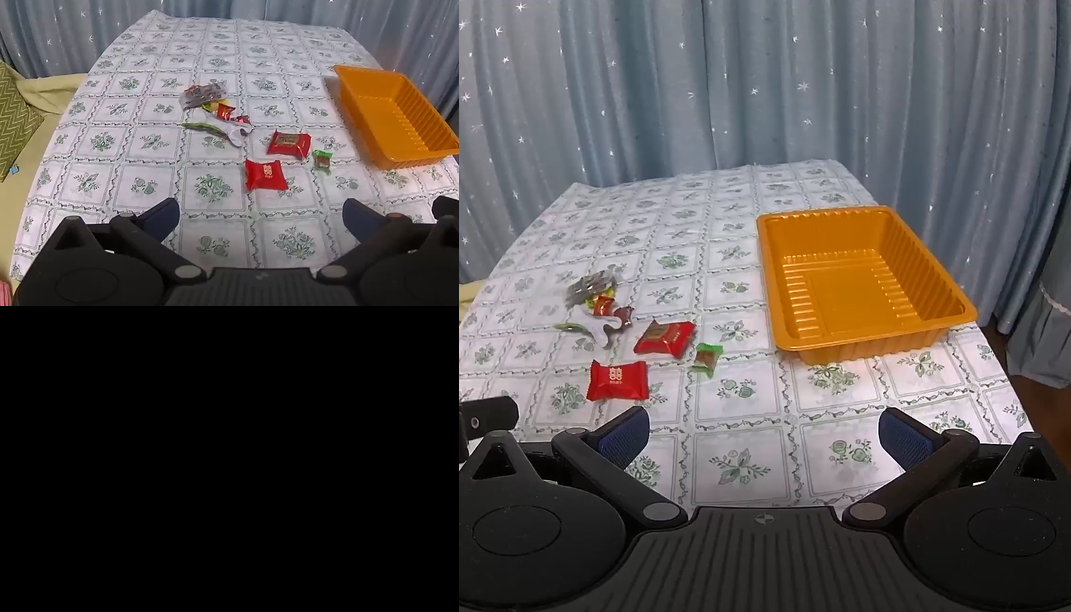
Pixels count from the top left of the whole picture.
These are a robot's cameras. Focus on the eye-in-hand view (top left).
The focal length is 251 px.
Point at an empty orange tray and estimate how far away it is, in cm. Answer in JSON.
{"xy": [431, 158], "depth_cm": 38.4}
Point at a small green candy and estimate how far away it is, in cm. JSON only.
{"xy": [322, 158], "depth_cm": 38.8}
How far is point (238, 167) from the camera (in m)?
0.37
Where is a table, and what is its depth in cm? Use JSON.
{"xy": [234, 55], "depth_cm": 61.6}
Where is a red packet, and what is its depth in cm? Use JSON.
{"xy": [265, 174], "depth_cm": 33.8}
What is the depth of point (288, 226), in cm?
31.3
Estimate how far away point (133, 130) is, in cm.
39.9
